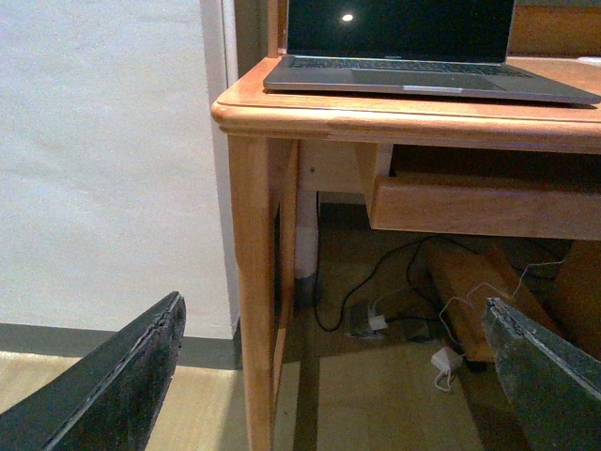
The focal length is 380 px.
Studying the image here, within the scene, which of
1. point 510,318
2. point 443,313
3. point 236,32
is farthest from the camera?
point 443,313

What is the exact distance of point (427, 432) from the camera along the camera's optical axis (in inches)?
31.40

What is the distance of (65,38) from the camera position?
21.54 inches

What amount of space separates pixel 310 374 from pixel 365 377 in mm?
134

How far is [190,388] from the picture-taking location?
871 millimetres

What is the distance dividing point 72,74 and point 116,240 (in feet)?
0.994

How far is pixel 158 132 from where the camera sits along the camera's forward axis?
618mm

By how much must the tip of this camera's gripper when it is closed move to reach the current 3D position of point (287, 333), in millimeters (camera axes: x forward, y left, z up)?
(897, 42, -251)

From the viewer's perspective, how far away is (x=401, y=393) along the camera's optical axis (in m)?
0.873

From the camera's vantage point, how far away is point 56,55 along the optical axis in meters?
0.559

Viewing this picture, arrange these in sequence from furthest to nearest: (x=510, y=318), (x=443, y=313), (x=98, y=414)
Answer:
1. (x=443, y=313)
2. (x=510, y=318)
3. (x=98, y=414)

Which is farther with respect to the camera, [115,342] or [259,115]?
[259,115]

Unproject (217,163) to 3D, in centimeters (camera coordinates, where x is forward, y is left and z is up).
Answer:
(64.6, 14.2, 11.5)

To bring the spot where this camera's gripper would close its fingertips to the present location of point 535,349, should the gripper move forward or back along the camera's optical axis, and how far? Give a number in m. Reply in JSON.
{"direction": "back", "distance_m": 0.021}

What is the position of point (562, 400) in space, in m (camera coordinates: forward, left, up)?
(0.075, -0.053, -0.034)

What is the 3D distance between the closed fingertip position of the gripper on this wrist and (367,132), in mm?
225

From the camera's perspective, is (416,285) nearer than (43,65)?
No

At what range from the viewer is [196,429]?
0.796 metres

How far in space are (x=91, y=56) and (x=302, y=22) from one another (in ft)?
1.068

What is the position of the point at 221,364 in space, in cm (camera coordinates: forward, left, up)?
(91.3, 19.3, -32.5)

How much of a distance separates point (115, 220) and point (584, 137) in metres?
0.710

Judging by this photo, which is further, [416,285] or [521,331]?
[416,285]

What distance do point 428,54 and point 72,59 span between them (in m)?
0.521

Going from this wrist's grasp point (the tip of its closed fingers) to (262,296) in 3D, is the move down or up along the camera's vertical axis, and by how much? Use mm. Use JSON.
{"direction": "down", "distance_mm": 53}

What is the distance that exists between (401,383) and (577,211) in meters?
0.686

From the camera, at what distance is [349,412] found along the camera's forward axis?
0.831 m

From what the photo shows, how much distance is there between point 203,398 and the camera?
0.853m
